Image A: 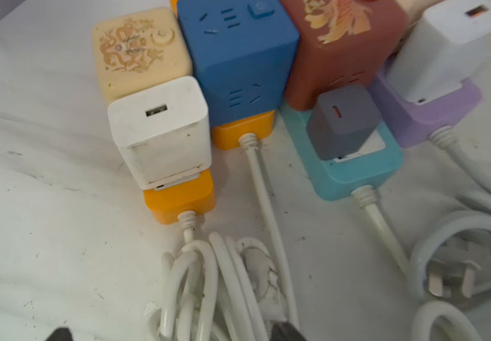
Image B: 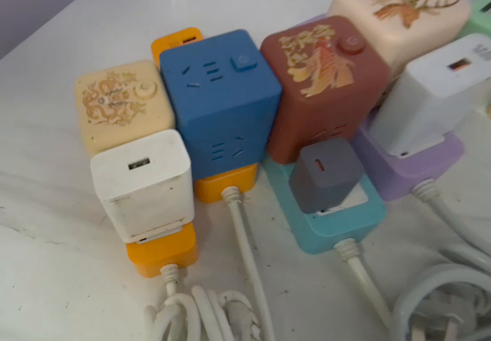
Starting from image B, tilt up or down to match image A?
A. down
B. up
A
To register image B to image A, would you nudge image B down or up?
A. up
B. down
A
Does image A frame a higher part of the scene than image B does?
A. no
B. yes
A
